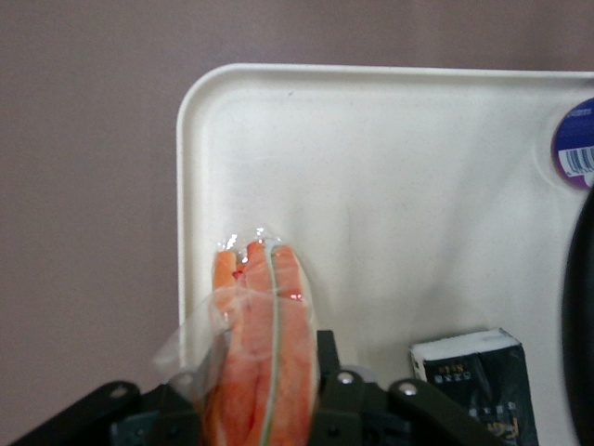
> Measured from the camera, is point x=163, y=404 farther than point x=34, y=159?
No.
